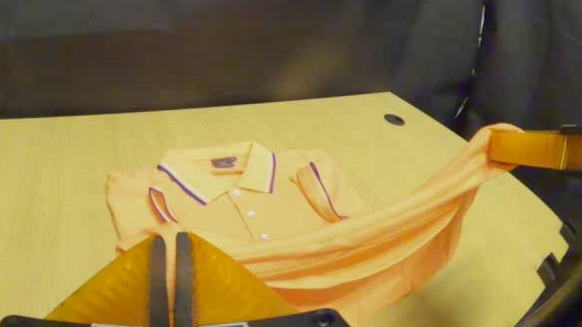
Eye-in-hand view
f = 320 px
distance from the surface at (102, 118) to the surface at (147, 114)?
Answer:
0.093 m
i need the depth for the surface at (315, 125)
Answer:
0.698 m
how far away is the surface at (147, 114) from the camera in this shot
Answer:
0.586 m
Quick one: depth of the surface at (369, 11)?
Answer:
0.704 m
